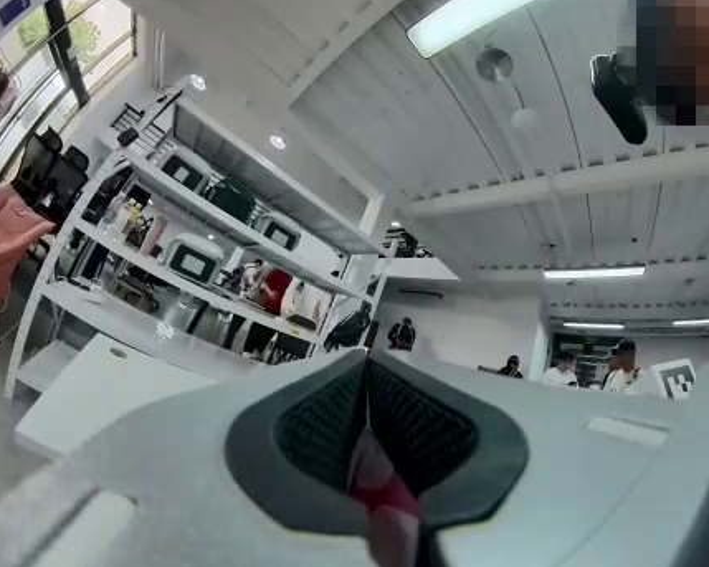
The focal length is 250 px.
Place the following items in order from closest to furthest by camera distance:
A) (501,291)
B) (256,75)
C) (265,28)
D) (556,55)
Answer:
(556,55) → (265,28) → (256,75) → (501,291)

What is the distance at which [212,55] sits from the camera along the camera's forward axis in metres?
1.474

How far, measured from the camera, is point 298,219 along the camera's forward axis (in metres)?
2.172

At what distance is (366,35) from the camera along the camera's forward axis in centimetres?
124.2

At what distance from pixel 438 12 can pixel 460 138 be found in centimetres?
127.2

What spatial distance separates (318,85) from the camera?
1.816 metres

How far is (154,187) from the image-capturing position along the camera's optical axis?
1.404m

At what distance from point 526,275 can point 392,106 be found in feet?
11.525

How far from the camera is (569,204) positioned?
6.751 feet

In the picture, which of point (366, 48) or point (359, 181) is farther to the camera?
point (359, 181)

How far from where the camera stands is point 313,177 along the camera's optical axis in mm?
6429

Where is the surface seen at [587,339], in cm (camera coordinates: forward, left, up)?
(501.3, -583.3, -173.2)

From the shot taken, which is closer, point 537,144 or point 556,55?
point 556,55

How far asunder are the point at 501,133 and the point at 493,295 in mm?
4204

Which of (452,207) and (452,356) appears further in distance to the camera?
(452,356)

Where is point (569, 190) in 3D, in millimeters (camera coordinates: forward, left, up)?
(1697, -1941, 744)

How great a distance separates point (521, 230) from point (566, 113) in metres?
1.804

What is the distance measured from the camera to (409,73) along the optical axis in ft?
4.756

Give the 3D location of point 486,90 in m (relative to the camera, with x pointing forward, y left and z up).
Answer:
(1.343, -0.988, 1.389)

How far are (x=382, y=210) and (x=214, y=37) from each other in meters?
2.514

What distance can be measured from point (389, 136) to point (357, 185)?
28.31 inches

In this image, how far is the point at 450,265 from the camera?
4077 mm

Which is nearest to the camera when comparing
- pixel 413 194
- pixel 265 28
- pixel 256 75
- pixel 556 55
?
pixel 556 55
